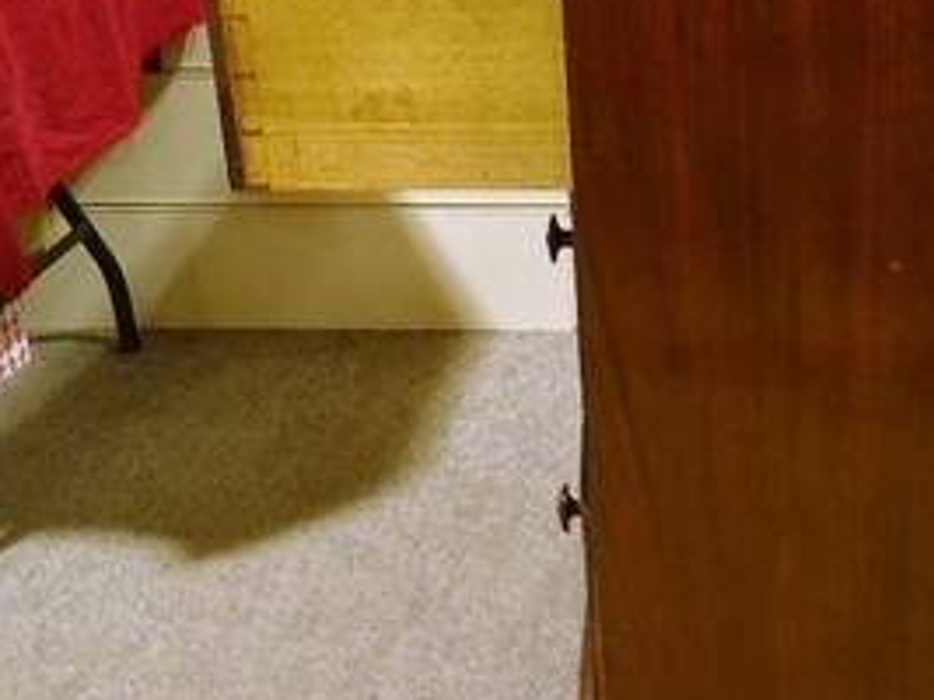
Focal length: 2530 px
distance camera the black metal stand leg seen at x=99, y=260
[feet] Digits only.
8.0
